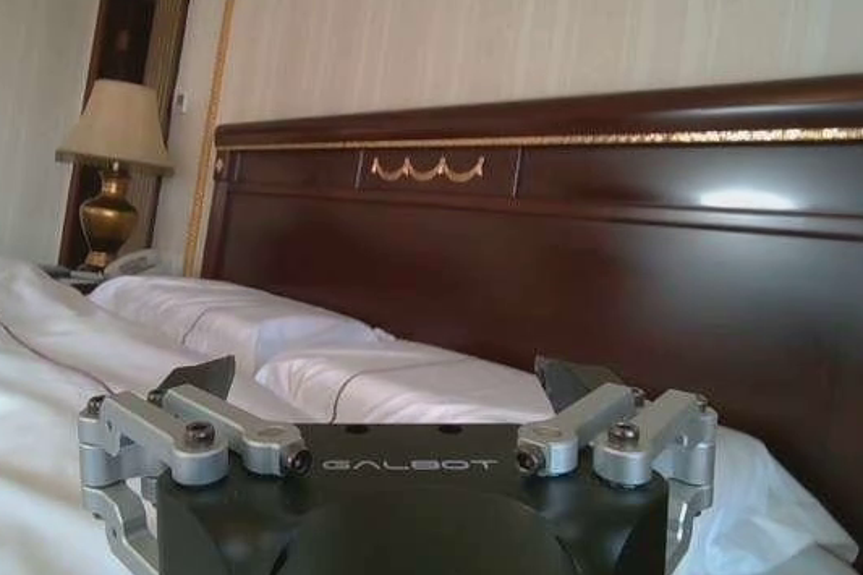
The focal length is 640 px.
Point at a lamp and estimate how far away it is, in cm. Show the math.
Pixel: (117, 133)
Edge pixels: (97, 82), (129, 234)
Size in the image = √((129 − 97)² + (234 − 82)²) = 155 px
Actual size ≈ 58.3 cm
Distance = focal length × actual size ÷ size in the image = 640 × 58.3 ÷ 155 = 240.7 cm
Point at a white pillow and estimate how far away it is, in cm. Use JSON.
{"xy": [214, 316], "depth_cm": 137.4}
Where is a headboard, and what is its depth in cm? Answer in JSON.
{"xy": [679, 238], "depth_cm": 102.7}
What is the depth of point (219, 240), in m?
2.100
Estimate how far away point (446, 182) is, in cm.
140.3
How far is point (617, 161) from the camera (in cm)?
111.9
